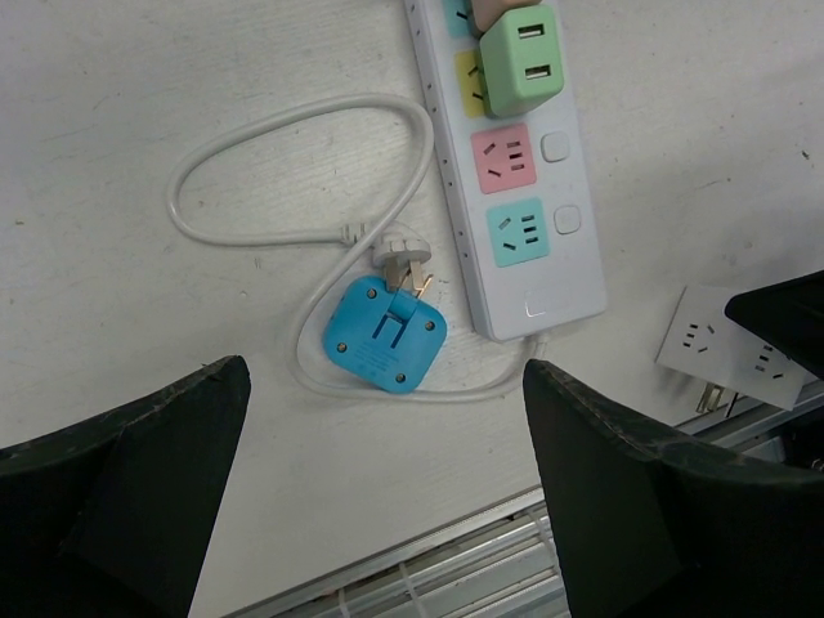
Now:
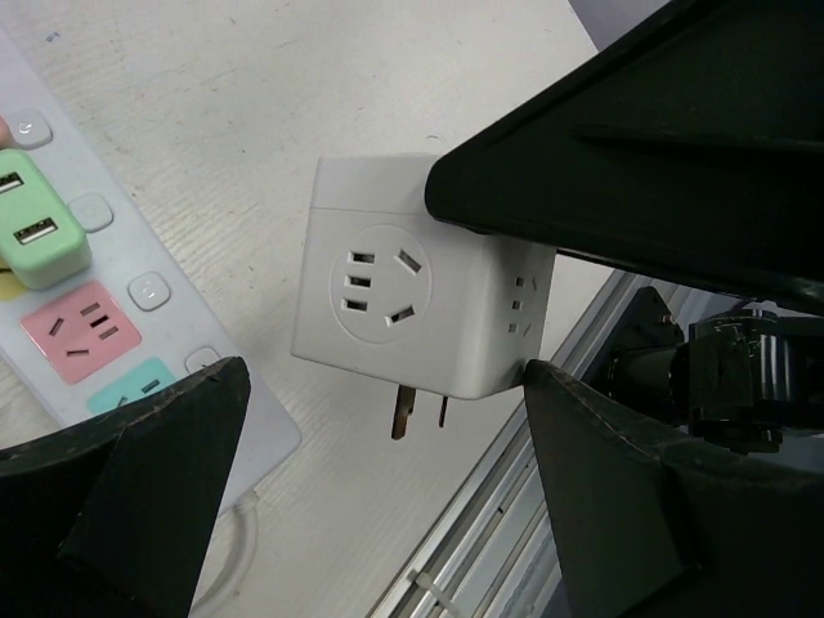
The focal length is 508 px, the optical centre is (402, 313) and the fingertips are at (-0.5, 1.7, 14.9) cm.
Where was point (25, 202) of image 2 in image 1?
[538, 49]
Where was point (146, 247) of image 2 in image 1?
[566, 112]
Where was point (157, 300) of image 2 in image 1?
[557, 156]
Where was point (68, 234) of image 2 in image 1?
[554, 82]
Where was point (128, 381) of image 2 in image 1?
[514, 207]
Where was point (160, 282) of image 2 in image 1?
[565, 143]
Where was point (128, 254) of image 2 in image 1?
[552, 112]
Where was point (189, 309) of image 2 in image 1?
[575, 172]
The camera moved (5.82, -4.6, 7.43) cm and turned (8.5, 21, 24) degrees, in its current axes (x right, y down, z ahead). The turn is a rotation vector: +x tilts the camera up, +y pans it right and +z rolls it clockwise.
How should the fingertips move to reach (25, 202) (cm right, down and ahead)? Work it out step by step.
Same point in image 1: (538, 49)
Lens distortion: small
Corrected for the turn = (538, 49) rotated by (-8.5, -21, -24) degrees = (254, 143)
Shift in x = 254 - 25 = 229 px
Pixels from centre = 254 - 402 = -148 px
Depth = (focal length · move right - pixels from centre · move ahead) / shift = (508 · 5.82 - (-148) · 7.43) / 229 = (2956.56 - (-1099.64)) / 229 = 4056.2 / 229 = 17.7 cm
Right of the camera ≈ -13.4 cm
Down from the camera ≈ -3.9 cm
Offset = (right, down, depth) - fingertips = (-13.4, -3.9, 17.7) - (-0.5, 1.7, 14.9) = (-12.9, -5.6, 2.8) cm
Between the fingers? no
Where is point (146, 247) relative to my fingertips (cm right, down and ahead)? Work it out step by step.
Same point in image 1: (566, 112)
Lens distortion: small
Corrected for the turn = (566, 112) rotated by (-8.5, -21, -24) degrees = (303, 189)
Shift in x = 303 - 146 = 157 px
Pixels from centre = 303 - 402 = -99 px
Depth = (focal length · move right - pixels from centre · move ahead) / shift = (508 · 5.82 - (-99) · 7.43) / 157 = (2956.56 - (-735.57)) / 157 = 3692.13 / 157 = 23.5 cm
Right of the camera = (x - centre x) · depth / focal length = (146 - 402) · 23.5 / 508 = -11.8 cm
Down from the camera = (y - centre y) · depth / focal length = (247 - 313) · 23.5 / 508 = -3.1 cm
Offset = (right, down, depth) - fingertips = (-11.8, -3.1, 23.5) - (-0.5, 1.7, 14.9) = (-11.3, -4.8, 8.6) cm
Between the fingers? no
